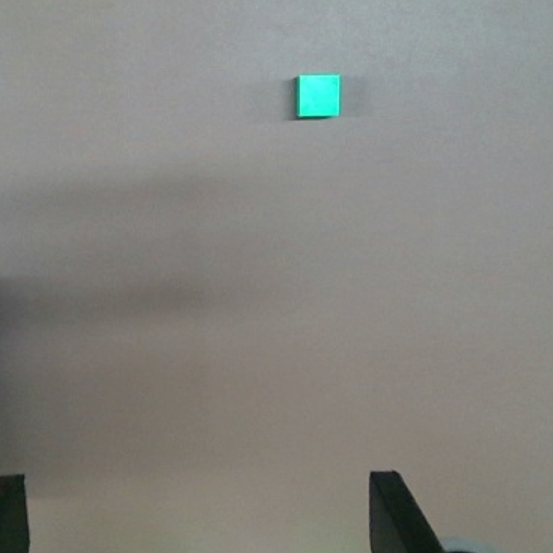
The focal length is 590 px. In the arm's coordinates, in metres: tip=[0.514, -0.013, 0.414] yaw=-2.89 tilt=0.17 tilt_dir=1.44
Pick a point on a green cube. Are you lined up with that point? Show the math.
Green cube: at (318, 91)
Going straight down, the gripper lands at: (248, 215)
Offset right in the image ≈ 0.063 m
Offset up in the image ≈ 0.114 m
Image right, in the arm's axes = (cos(yaw), sin(yaw)) = (cos(-2.89), sin(-2.89)) = (-0.969, -0.249)
Image up, in the arm's axes = (-sin(yaw), cos(yaw)) = (0.249, -0.969)
Move = offset right * image right + offset up * image up = 0.063 * (-0.969, -0.249) + 0.114 * (0.249, -0.969) = (-0.033, -0.126) m
Target = tip + move = (0.514, -0.013) + (-0.033, -0.126) = (0.481, -0.139) m
Distance to move = sqrt((-0.033)^2 + (-0.126)^2) = 0.130 m
Lined up (within 0.02 m)? 0.130 >= 0.02, so no
